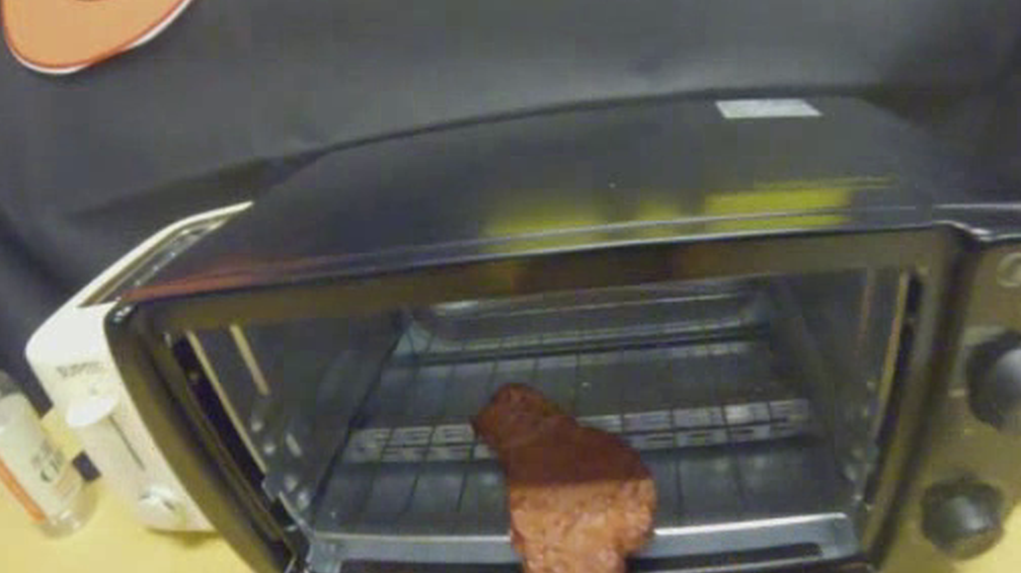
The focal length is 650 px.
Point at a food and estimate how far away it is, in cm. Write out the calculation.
Position in the image: (580, 493)
Edges: (510, 503), (641, 460)
Span in the image = √((641 - 510)² + (503 - 460)²) = 138 px
Actual span ≈ 5.6 cm
Distance from the camera = focal length × actual span / span in the image = 650 × 5.6 / 138 = 26.4 cm
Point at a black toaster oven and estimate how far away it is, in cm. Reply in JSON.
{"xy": [732, 266], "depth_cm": 16.8}
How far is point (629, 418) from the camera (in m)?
0.342
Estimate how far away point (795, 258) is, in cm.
16.6
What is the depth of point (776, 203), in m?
0.183
